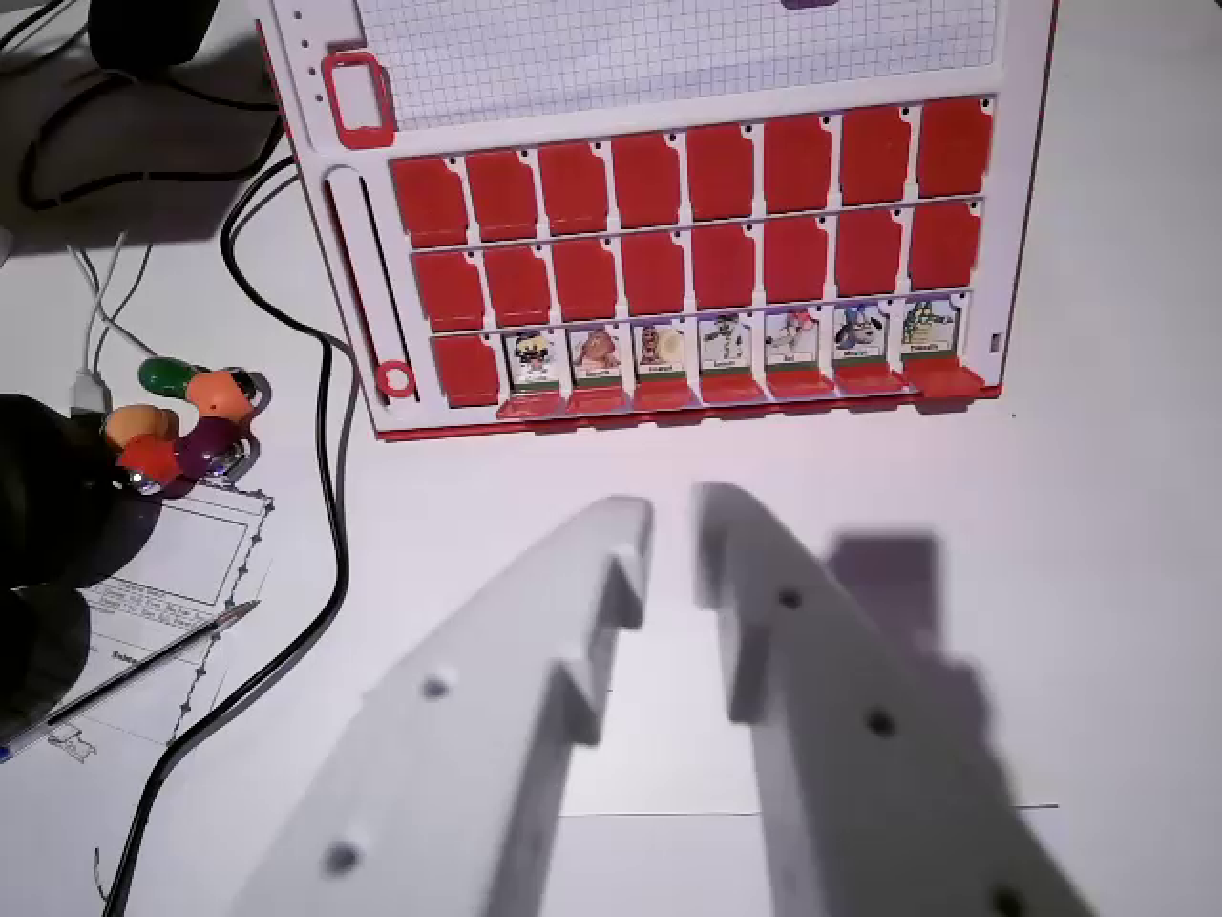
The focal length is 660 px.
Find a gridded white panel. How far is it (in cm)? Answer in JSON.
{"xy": [669, 41], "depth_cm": 26.0}
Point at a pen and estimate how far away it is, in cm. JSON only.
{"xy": [149, 661], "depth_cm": 31.5}
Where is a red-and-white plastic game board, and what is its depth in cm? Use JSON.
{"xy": [690, 211], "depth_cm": 28.8}
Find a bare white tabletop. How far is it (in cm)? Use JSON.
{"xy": [1089, 574], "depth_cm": 29.7}
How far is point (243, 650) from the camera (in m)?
0.316
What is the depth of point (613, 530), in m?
0.091
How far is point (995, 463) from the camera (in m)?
0.318
